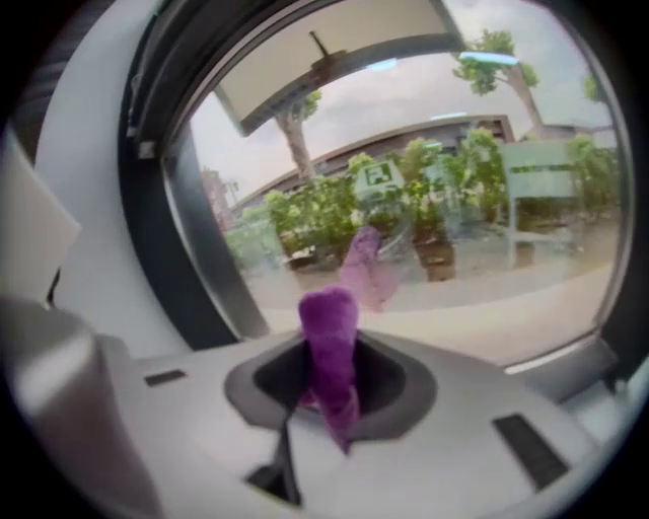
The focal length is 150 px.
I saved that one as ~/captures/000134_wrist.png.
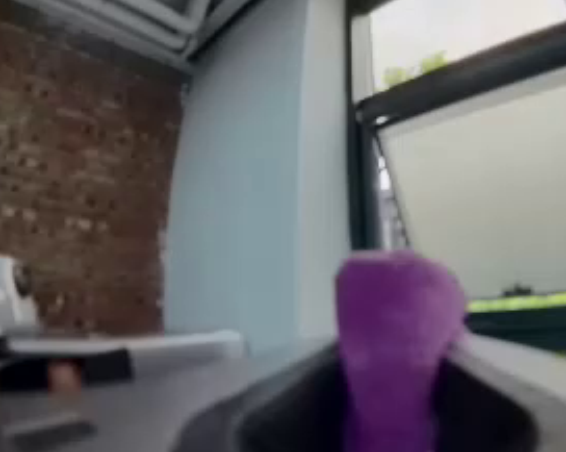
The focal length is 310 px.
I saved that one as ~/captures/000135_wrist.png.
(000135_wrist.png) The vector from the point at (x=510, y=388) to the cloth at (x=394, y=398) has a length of 1.4 inches.
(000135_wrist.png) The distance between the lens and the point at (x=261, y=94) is 42.3 inches.
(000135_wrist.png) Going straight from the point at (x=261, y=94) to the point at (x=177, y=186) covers 27.6 inches.
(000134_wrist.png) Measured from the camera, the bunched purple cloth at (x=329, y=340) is 3.3 inches away.
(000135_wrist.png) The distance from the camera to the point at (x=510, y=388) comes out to 2.2 inches.
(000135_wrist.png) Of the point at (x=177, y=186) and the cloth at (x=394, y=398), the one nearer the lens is the cloth at (x=394, y=398).
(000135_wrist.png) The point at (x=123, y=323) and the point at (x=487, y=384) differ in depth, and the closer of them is the point at (x=487, y=384).
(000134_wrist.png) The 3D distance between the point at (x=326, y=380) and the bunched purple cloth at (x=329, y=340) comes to 1.2 inches.
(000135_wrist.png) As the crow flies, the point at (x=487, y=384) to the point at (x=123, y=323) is 64.6 inches.
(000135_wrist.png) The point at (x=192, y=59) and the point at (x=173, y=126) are 17.0 inches apart.
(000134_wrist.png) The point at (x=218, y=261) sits 15.8 inches from the camera.
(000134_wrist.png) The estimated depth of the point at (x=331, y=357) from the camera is 3.3 inches.
